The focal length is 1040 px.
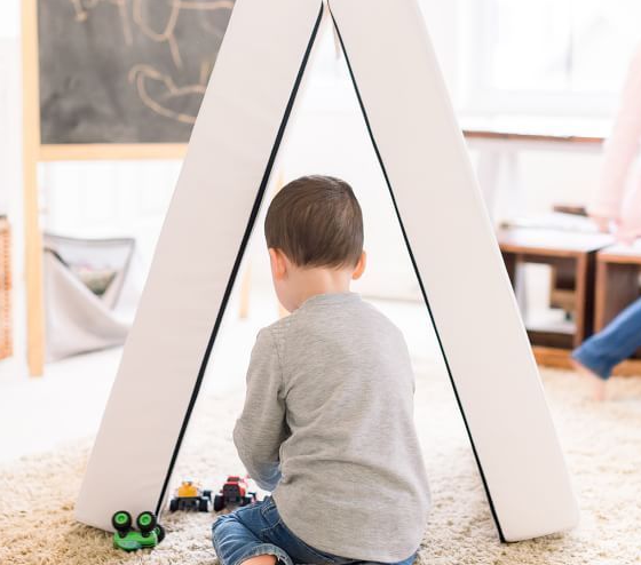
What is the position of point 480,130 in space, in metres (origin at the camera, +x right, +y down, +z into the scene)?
(0.44, -0.42, 2.86)

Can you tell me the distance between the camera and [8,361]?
9.24 feet

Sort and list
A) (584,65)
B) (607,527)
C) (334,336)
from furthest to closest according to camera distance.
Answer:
(584,65), (607,527), (334,336)

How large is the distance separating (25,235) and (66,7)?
64 cm

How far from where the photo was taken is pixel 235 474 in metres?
2.08

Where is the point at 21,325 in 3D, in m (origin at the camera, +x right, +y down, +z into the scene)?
(-0.90, 0.13, 3.13)

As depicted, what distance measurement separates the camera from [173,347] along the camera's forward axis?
65.9 inches

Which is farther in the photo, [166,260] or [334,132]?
[334,132]

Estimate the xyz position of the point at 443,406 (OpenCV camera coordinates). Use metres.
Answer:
(0.30, 0.30, 2.53)

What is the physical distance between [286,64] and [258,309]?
81.0 inches

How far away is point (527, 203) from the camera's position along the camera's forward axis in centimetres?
350

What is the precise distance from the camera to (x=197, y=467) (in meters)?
2.11

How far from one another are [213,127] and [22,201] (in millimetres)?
1392

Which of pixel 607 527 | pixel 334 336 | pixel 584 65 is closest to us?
pixel 334 336

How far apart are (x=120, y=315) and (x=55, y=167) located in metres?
0.70

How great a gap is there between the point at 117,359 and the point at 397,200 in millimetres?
1572

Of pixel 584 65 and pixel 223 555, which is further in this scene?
pixel 584 65

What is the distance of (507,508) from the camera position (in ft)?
5.70

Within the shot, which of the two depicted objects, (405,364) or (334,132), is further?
(334,132)

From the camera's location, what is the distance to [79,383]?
2778 mm

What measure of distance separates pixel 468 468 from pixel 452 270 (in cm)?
63

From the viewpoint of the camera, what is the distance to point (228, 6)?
9.78ft

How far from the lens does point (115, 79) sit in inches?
116
